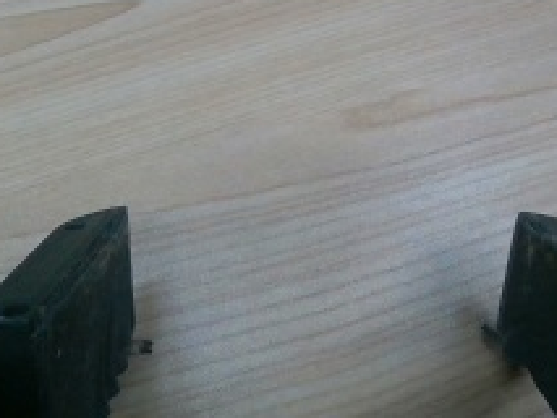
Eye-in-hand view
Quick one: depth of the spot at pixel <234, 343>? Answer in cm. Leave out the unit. 10.2
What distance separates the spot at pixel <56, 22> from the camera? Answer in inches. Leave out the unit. 5.6
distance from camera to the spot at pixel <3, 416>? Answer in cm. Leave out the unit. 6.1
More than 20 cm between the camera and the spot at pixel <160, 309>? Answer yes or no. No
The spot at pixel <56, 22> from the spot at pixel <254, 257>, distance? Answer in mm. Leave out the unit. 83
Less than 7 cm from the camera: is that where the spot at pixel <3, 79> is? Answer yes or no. No
